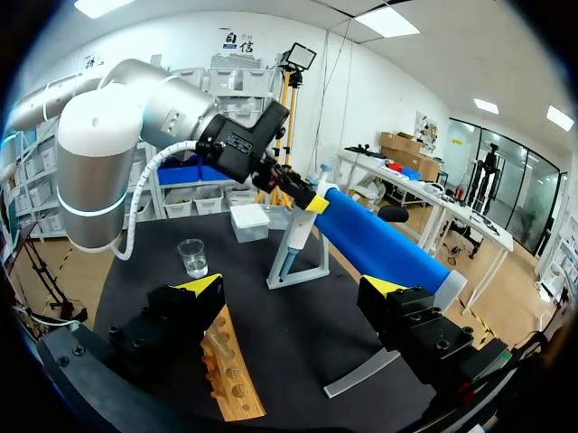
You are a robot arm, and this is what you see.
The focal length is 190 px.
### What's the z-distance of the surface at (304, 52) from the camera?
Somewhere near 1.21 m.

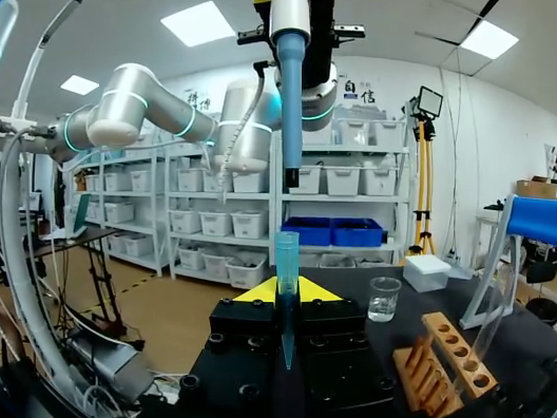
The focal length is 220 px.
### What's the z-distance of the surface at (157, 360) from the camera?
Somewhere near 0.97 m.

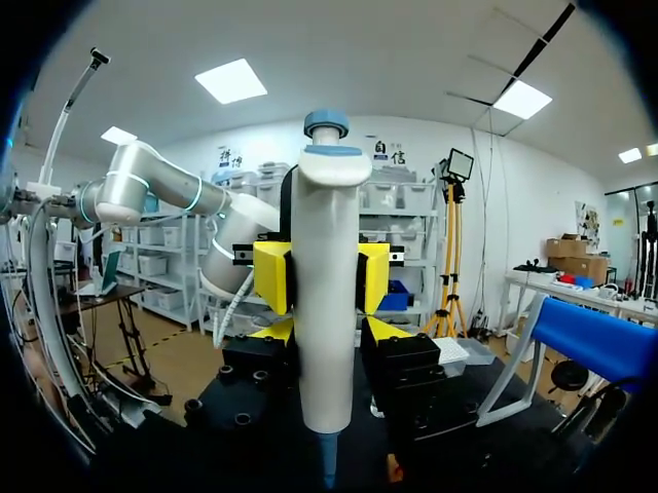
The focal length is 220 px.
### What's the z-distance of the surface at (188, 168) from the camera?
Somewhere near 2.58 m.

